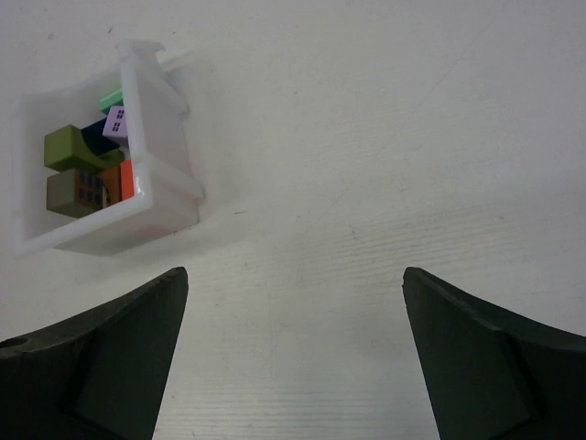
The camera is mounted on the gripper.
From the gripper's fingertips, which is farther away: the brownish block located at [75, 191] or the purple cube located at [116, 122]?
The purple cube
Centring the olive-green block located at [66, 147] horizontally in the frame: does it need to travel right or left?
Right
